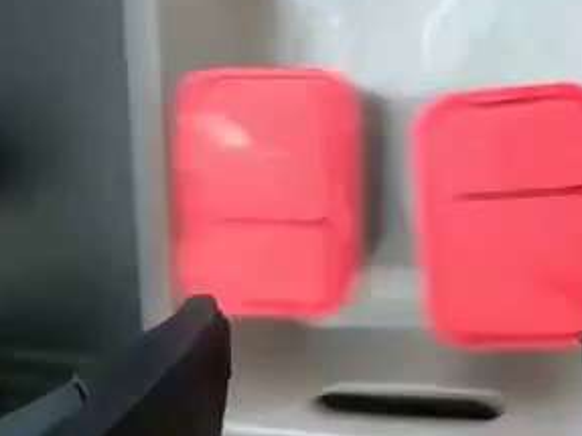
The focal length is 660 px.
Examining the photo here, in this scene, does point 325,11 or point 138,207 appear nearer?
point 325,11

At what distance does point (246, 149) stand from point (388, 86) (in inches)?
3.51

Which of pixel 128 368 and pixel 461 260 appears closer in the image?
pixel 128 368

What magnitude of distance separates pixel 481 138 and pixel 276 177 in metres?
0.051

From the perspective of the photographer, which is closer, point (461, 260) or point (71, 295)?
point (461, 260)

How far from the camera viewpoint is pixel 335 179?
0.163 metres

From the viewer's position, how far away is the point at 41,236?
10.95 inches

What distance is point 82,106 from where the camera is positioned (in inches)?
10.47

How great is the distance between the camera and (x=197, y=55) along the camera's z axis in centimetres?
25.2

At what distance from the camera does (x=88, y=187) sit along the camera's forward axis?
0.888 ft

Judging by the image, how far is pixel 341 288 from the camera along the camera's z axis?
0.169m

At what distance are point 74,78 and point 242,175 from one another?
5.18 inches

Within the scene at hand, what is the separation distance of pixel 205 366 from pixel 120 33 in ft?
0.651

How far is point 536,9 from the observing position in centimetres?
21.9

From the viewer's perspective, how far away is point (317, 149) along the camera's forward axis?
0.525 ft

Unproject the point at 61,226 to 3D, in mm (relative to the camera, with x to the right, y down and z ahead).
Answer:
(-93, 3, 275)

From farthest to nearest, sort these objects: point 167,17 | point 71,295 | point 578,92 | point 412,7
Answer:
point 71,295, point 167,17, point 412,7, point 578,92

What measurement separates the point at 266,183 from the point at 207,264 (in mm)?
27

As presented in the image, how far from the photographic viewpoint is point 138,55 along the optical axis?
0.258 metres

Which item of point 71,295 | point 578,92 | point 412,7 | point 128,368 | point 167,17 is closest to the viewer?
point 128,368

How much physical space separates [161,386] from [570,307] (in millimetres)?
117

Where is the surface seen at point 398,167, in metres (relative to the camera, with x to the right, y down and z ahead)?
(0.040, -0.018, 0.237)

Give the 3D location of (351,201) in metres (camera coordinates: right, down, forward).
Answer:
(0.016, -0.004, 0.167)
